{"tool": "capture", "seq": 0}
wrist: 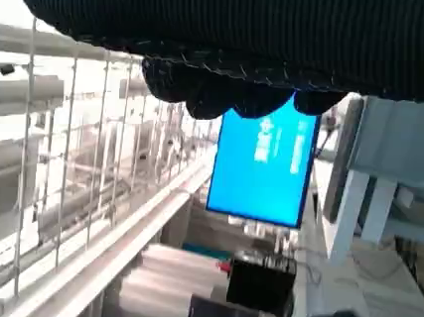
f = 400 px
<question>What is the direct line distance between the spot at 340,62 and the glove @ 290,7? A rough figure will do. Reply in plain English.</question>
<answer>Somewhere around 1 centimeter.</answer>
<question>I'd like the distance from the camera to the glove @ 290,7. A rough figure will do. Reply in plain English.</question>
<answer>The glove @ 290,7 sits about 6 centimeters away.</answer>
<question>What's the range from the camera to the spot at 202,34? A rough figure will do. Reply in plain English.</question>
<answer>It's roughly 7 centimeters from the lens.</answer>
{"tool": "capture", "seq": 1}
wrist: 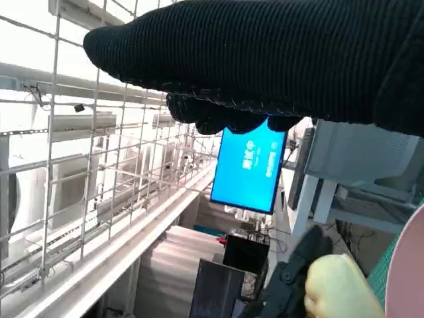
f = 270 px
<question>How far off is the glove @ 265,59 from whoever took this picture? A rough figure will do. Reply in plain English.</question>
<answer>I'd say 6 centimeters.</answer>
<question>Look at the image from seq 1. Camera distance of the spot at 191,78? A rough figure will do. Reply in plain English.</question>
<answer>It's about 7 centimeters away.</answer>
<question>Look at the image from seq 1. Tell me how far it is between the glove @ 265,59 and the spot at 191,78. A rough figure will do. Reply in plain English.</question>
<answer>Close to 2 centimeters.</answer>
